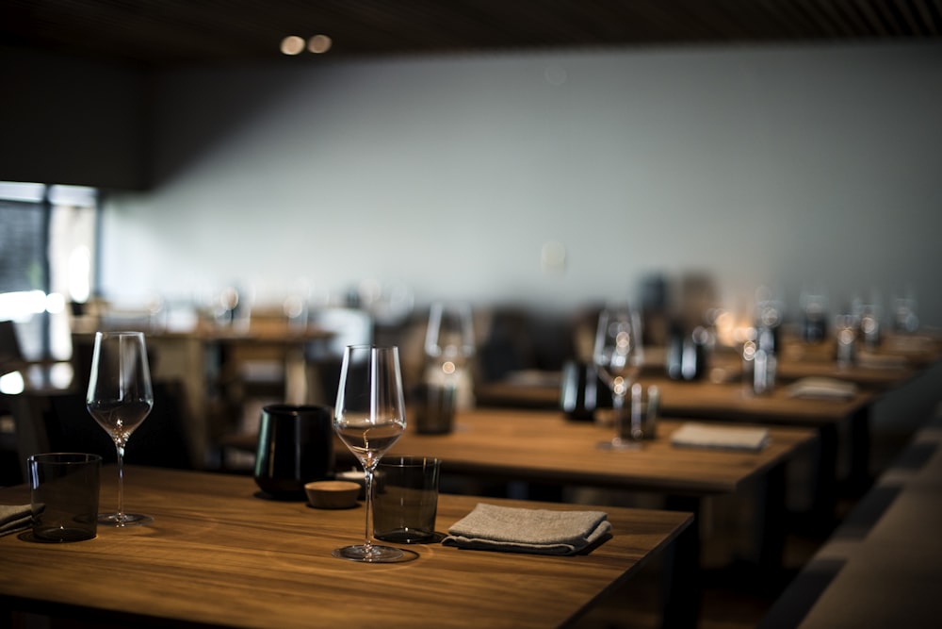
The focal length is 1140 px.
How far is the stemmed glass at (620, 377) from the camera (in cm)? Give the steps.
Opposite edges: (617, 307), (617, 448)
True size: about 33.5 cm
Apparent size = 448 - 307 = 141 px
Distance from the camera = focal length * true size / apparent size = 1140 * 33.5 / 141 = 270.9 cm
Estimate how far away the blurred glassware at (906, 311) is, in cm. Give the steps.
Opposite edges: (901, 295), (908, 333)
True size: about 27.1 cm
Apparent size = sqrt((908 - 901)^2 + (333 - 295)^2) = 39 px
Distance from the camera = focal length * true size / apparent size = 1140 * 27.1 / 39 = 792.2 cm
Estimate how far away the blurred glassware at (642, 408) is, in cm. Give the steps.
Opposite edges: (640, 382), (635, 441)
True size: about 14.4 cm
Apparent size = sqrt((640 - 635)^2 + (441 - 382)^2) = 59 px
Distance from the camera = focal length * true size / apparent size = 1140 * 14.4 / 59 = 278.2 cm
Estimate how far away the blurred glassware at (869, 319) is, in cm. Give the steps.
Opposite edges: (867, 292), (872, 348)
True size: about 29.6 cm
Apparent size = sqrt((872 - 867)^2 + (348 - 292)^2) = 56 px
Distance from the camera = focal length * true size / apparent size = 1140 * 29.6 / 56 = 602.6 cm
